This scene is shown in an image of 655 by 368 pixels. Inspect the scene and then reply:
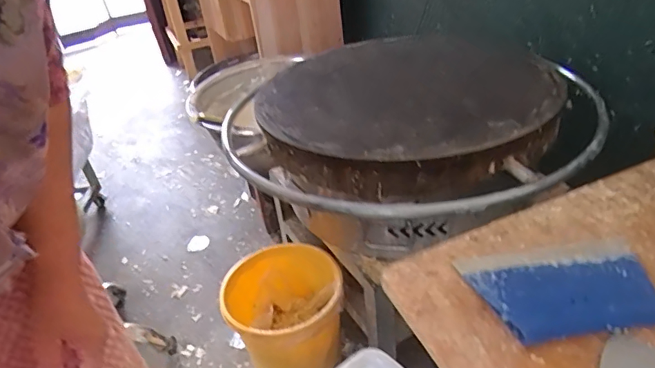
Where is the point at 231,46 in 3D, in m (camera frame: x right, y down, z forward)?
(-0.487, -0.697, 2.464)

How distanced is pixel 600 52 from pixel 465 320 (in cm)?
85.9

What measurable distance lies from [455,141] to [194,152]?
1.494 meters

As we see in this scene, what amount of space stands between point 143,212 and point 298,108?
3.342 ft

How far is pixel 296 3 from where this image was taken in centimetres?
182.6

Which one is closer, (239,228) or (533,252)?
(533,252)

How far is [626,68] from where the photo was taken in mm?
1009

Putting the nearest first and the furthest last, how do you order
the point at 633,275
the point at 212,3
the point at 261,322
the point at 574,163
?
the point at 633,275 < the point at 574,163 < the point at 261,322 < the point at 212,3

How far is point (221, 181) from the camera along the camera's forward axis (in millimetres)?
1806

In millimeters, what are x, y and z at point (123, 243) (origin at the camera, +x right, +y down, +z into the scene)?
(-640, 187, 1528)

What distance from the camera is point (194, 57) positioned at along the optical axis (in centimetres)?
260.8

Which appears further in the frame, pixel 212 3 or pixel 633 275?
pixel 212 3

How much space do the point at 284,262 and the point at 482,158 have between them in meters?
0.518

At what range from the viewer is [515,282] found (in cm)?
50.3

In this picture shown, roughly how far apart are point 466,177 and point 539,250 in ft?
0.682

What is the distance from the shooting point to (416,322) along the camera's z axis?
1.608ft

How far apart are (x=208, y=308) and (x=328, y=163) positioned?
712mm

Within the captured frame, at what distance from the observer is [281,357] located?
0.903 m

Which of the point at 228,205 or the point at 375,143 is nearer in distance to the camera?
the point at 375,143

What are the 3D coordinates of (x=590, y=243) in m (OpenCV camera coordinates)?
(0.296, 0.067, 0.538)

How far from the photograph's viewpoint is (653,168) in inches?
24.85

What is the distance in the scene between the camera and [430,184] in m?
0.731

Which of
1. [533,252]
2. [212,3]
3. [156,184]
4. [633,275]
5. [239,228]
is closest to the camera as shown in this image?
[633,275]
